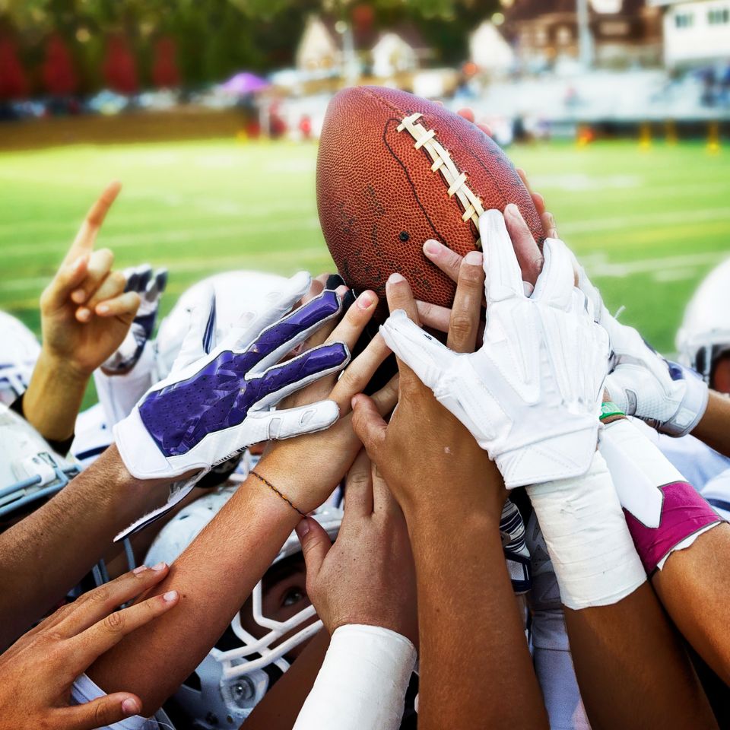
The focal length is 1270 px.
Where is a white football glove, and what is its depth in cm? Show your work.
Location: (520, 366)
Edges: (484, 215), (547, 480)
Apparent size = √((547 − 484)² + (480 − 215)²) = 272 px
Real size ≈ 19.5 cm
Distance from the camera = focal length × real size / apparent size = 1270 × 19.5 / 272 = 91.0 cm
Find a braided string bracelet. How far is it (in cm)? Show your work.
Location: (276, 491)
Edges: (251, 470), (305, 516)
Apparent size = √((305 − 251)² + (516 − 470)²) = 71 px
Real size ≈ 5.8 cm
Distance from the camera = focal length × real size / apparent size = 1270 × 5.8 / 71 = 103.7 cm
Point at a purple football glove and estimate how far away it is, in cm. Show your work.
Location: (230, 393)
Edges: (119, 537), (340, 304)
Apparent size = √((340 − 119)² + (537 − 304)²) = 321 px
Real size ≈ 26.1 cm
Distance from the camera = focal length × real size / apparent size = 1270 × 26.1 / 321 = 103.3 cm
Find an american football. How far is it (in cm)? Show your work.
Location: (407, 188)
Edges: (325, 119), (541, 242)
Apparent size = √((541 − 325)² + (242 − 119)²) = 249 px
Real size ≈ 20.7 cm
Distance from the camera = focal length × real size / apparent size = 1270 × 20.7 / 249 = 105.6 cm
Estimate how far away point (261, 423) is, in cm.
101.7
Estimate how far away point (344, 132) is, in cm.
109.1
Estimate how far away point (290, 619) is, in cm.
109.4
